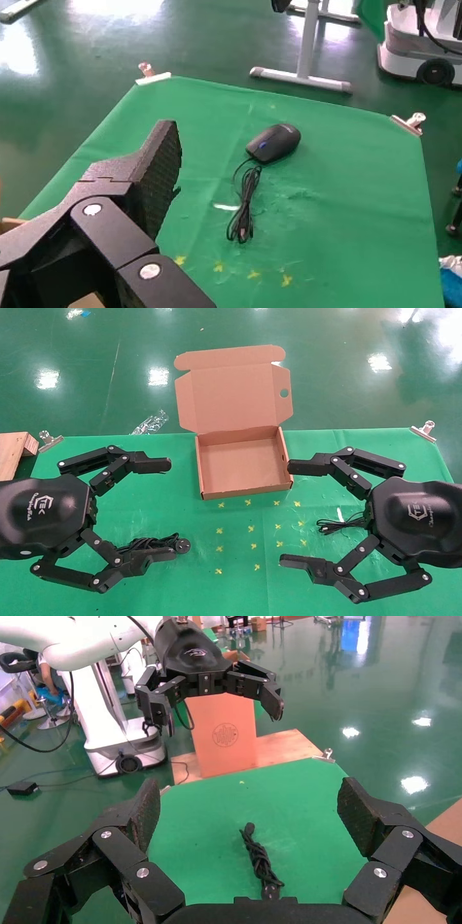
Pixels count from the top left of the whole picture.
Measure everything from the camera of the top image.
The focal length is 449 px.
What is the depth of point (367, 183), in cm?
72.7
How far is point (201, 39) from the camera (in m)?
2.425
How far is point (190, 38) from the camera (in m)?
2.427
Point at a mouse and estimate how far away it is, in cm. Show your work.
Pixel: (275, 141)
Endpoints: (265, 129), (282, 157)
Apparent size = √((282 - 265)² + (157 - 129)²) = 33 px
Actual size ≈ 5.6 cm
Distance from the camera = focal length · actual size / apparent size = 449 · 5.6 / 33 = 76.2 cm
